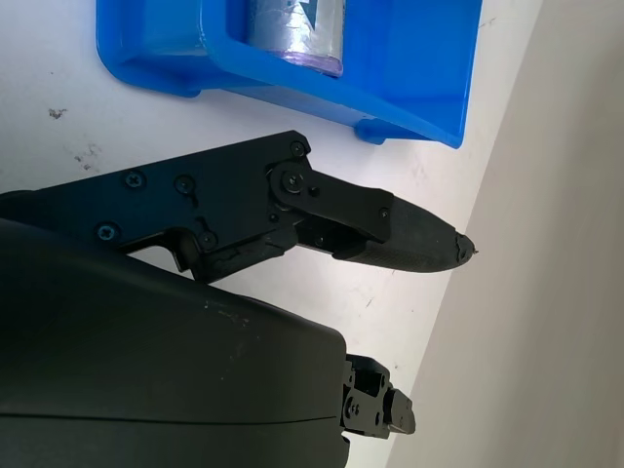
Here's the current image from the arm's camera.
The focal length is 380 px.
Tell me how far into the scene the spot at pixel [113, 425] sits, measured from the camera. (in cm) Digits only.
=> 5.8
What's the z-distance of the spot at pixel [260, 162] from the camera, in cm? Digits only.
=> 8.3
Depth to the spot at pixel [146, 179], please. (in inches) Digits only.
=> 2.8
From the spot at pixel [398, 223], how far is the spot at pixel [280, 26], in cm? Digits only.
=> 15.7
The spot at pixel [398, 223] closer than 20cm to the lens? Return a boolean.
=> true
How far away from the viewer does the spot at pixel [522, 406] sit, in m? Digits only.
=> 0.475
